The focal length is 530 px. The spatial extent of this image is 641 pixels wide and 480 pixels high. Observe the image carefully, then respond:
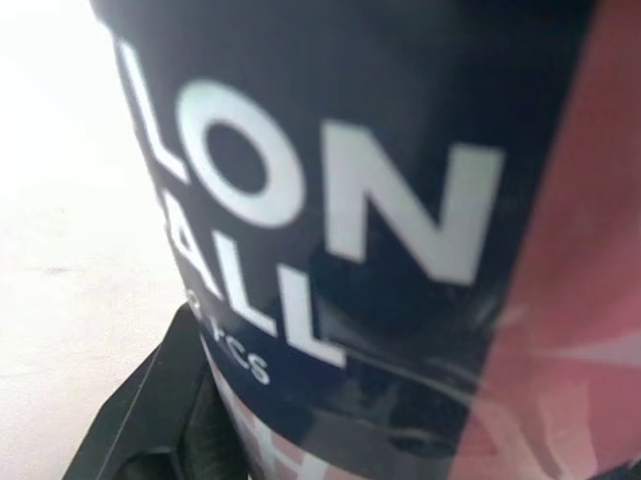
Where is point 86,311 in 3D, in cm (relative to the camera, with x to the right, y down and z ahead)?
(-5.7, 1.8, 13.3)

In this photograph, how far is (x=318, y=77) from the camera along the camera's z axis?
0.122ft

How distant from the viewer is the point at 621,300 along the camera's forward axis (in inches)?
1.72

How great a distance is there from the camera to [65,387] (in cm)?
11.7

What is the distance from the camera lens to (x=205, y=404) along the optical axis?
0.064 meters

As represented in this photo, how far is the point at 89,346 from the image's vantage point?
12.5 cm

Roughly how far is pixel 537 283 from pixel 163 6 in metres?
0.036

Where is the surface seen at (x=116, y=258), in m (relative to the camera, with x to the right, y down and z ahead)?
(-0.055, 0.005, 0.147)

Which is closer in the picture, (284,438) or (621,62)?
(621,62)

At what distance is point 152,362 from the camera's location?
69 millimetres

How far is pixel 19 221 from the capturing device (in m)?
0.159

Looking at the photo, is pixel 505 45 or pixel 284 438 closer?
pixel 505 45

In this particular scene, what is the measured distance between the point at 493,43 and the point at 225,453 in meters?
0.058

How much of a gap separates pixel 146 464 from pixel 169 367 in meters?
0.012

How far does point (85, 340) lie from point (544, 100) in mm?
120

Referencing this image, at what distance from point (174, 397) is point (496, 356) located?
0.038m

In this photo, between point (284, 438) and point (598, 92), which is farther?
point (284, 438)

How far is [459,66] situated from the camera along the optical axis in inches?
1.33

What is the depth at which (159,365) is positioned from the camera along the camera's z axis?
6.8 cm

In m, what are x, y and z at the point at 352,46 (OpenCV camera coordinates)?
(0.002, -0.013, 0.035)

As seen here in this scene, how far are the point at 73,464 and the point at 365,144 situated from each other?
0.049 m
